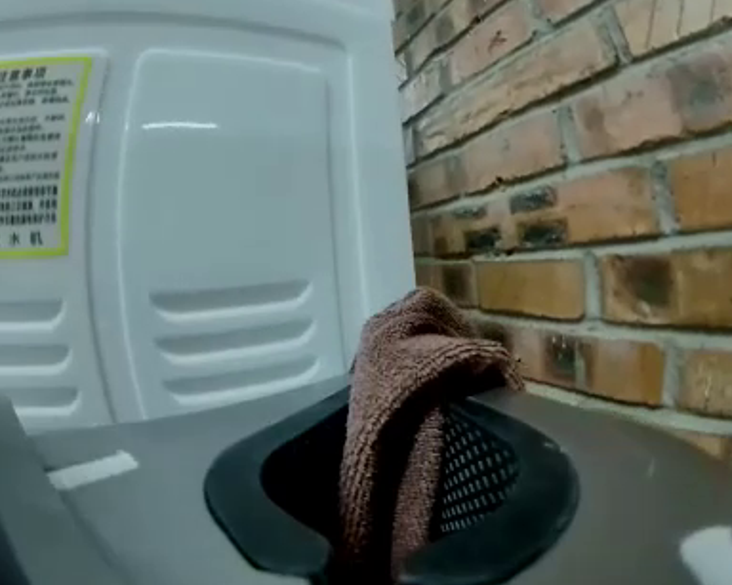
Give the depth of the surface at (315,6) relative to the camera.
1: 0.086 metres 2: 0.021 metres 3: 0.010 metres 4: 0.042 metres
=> 1
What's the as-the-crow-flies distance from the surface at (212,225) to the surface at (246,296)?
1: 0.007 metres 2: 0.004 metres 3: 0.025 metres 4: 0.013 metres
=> 3
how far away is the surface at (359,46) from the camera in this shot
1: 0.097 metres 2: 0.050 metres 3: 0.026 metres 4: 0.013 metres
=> 1
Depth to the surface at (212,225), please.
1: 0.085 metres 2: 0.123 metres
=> 1
